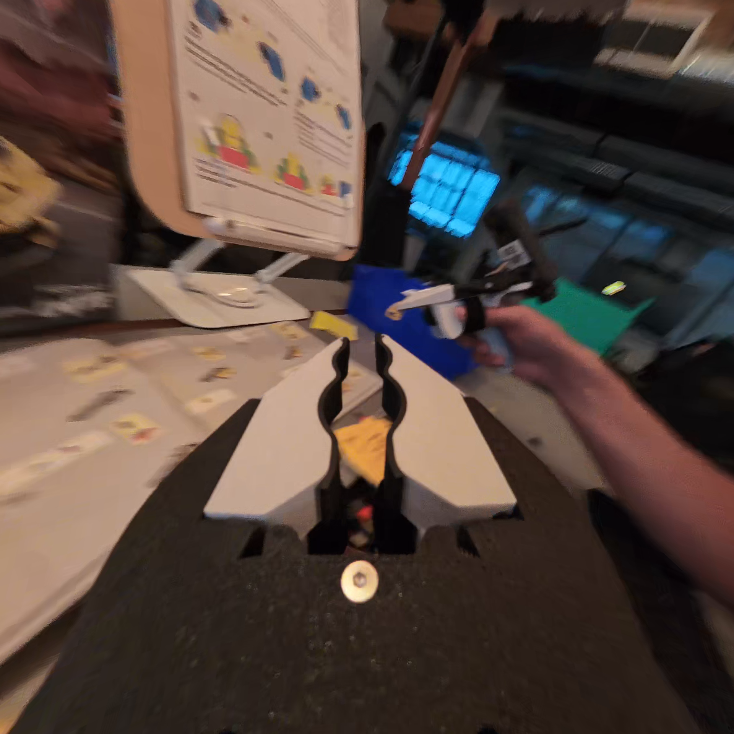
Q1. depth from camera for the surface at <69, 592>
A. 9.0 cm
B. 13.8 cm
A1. B

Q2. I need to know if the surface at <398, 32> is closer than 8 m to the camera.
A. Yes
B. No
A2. A

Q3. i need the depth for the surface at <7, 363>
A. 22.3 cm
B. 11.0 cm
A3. A

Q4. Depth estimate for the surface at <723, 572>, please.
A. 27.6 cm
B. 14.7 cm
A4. A

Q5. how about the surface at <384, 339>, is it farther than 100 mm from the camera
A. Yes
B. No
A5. A

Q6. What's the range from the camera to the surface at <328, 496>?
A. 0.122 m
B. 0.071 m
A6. B

